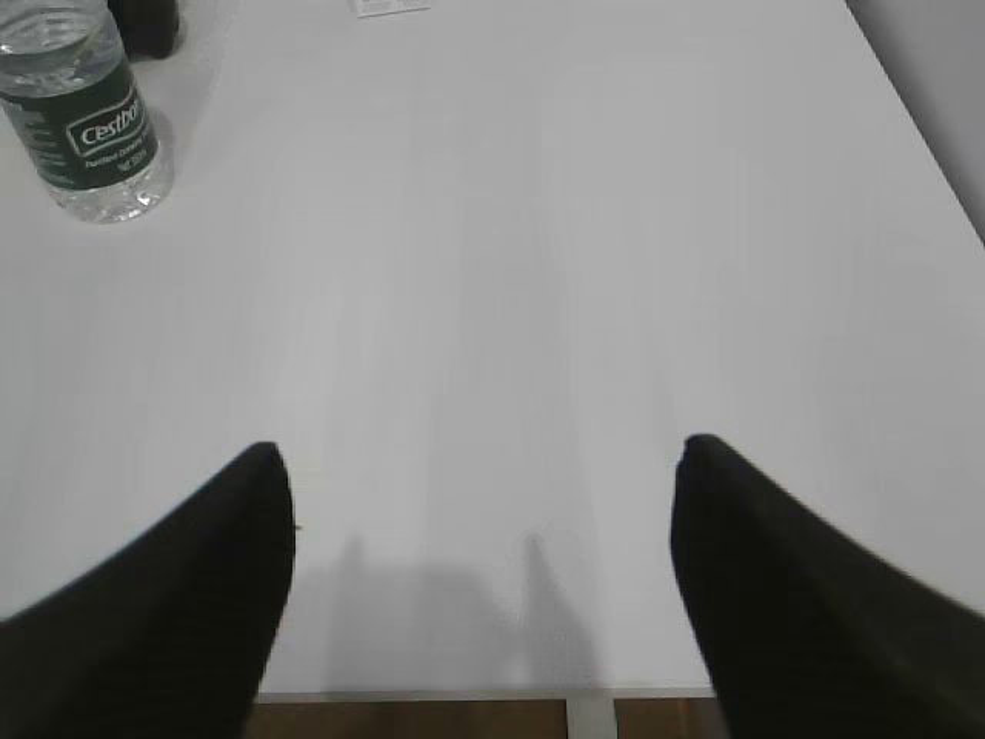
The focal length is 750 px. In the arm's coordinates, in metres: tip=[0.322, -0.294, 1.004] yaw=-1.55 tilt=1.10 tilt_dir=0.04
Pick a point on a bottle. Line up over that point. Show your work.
Bottle: pixel (70, 99)
Going straight down, the gripper lands at: (495, 735)
Gap right in the image ≈ -0.173 m
Gap up in the image ≈ 0.227 m
Image right, in the arm's axes = (cos(yaw), sin(yaw)) = (cos(-1.55), sin(-1.55)) = (0.021, -1.000)
Image up, in the arm's axes = (-sin(yaw), cos(yaw)) = (1.000, 0.021)
Move = gap right · image right + gap up · image up = -0.173 · (0.021, -1.000) + 0.227 · (1.000, 0.021) = (0.223, 0.178) m
Target = tip + move = (0.322, -0.294) + (0.223, 0.178) = (0.545, -0.116) m
Distance to move = √(0.223² + 0.178²) = 0.285 m
Lined up before moving (within 0.02 m)? 0.285 ≥ 0.02, so no
